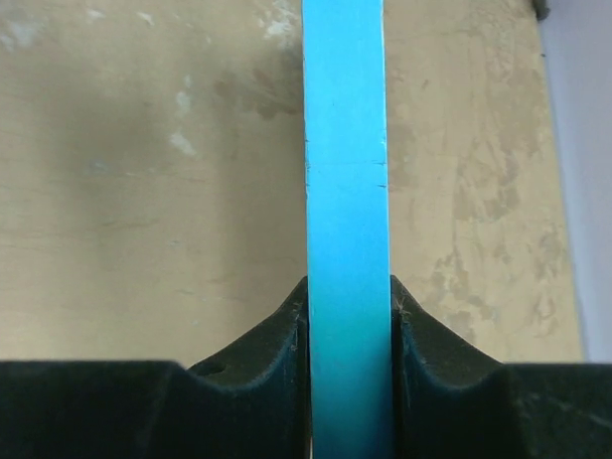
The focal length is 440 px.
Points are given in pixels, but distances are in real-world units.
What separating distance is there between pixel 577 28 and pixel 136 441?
644 mm

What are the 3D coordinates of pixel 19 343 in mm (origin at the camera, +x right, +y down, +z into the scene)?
(-213, 86, 348)

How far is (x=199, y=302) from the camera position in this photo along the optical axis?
1.290 ft

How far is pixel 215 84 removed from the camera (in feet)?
1.323

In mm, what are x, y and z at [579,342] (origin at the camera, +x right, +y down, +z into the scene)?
(366, 152, 542)

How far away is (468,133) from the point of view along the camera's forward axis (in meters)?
0.491

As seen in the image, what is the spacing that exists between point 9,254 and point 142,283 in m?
0.094

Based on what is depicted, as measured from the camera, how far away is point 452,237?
0.481m

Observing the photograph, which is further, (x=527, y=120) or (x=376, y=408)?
(x=527, y=120)

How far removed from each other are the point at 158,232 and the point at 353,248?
304 mm

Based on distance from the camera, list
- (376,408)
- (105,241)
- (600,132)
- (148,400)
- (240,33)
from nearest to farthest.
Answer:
(148,400) < (376,408) < (105,241) < (240,33) < (600,132)

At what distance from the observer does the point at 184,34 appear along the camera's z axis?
0.397m

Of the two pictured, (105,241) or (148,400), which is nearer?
(148,400)

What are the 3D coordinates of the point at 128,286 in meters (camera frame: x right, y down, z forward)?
(-0.143, 0.047, 0.373)

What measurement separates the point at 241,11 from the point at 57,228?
0.245 m

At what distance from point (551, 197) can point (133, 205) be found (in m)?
0.482

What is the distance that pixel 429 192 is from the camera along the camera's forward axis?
0.472 m

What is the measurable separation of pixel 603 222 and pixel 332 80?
541 millimetres

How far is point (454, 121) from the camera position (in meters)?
0.485

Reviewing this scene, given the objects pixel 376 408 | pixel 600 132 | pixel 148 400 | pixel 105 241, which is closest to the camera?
pixel 148 400

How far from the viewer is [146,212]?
382mm

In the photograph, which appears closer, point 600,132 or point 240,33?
point 240,33

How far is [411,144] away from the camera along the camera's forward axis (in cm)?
46.7
